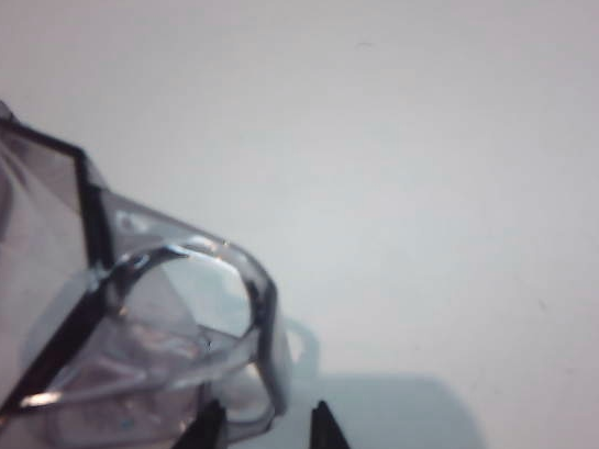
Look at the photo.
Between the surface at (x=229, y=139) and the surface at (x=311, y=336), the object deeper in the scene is the surface at (x=229, y=139).
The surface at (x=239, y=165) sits 22.5cm from the camera.
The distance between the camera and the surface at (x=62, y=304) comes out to 20.0cm.
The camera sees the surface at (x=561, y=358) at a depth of 16.8cm.
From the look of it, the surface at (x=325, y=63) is 25.1cm from the camera.
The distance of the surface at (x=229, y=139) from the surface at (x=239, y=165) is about 1.6cm.
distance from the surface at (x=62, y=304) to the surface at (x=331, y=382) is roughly 11.0cm
